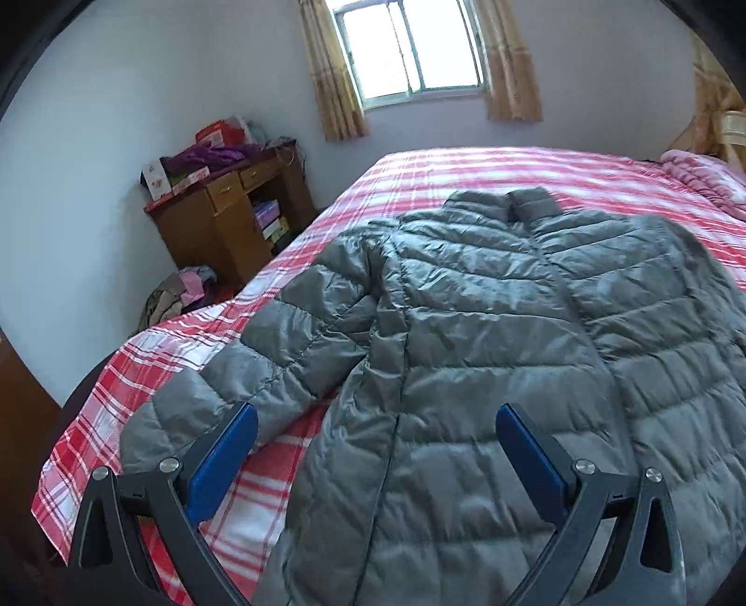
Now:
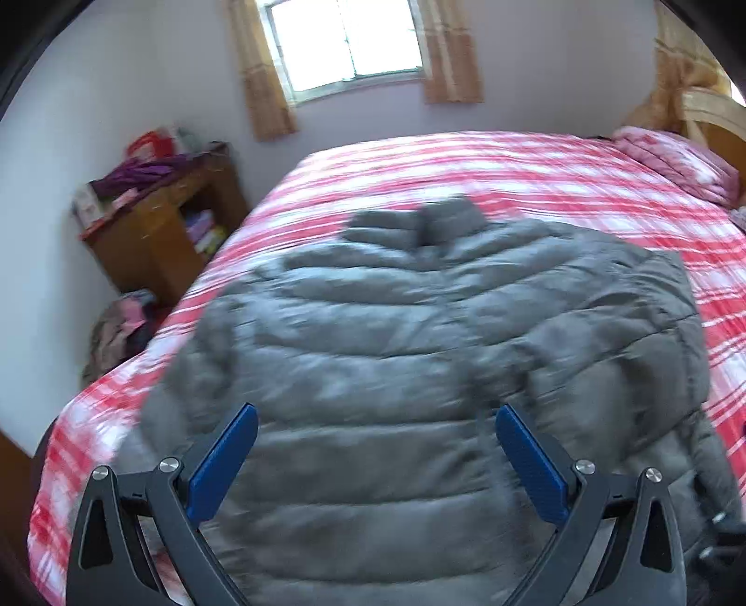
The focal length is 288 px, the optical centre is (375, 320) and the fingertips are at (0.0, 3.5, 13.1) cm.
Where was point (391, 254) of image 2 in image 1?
[491, 221]
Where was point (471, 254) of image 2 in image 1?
[553, 227]
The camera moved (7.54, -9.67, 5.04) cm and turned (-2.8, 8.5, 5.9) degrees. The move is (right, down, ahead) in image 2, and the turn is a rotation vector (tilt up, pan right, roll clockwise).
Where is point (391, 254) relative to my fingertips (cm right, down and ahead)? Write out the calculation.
In image 1: (491, 221)
Lens distortion: too large to triangulate
Depth by eye ≈ 32.8 cm
Right of the camera = (x - centre x) × depth / focal length = (391 - 375) × 32.8 / 288 = 1.8 cm
Down from the camera = (y - centre y) × depth / focal length = (254 - 320) × 32.8 / 288 = -7.5 cm
From the fingertips = (right, down, depth) - fingertips = (1.8, -7.5, 32.8) - (0.0, 3.5, 13.1) = (1.8, -11.0, 19.7) cm
Between the fingers? no
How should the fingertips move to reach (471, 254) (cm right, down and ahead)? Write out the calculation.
In image 1: (553, 227)
Lens distortion: too large to triangulate
Depth by eye ≈ 31.3 cm
Right of the camera ≈ 11.0 cm
Down from the camera ≈ -7.6 cm
From the fingertips = (right, down, depth) - fingertips = (11.0, -7.6, 31.3) - (0.0, 3.5, 13.1) = (11.0, -11.1, 18.2) cm
Between the fingers? no
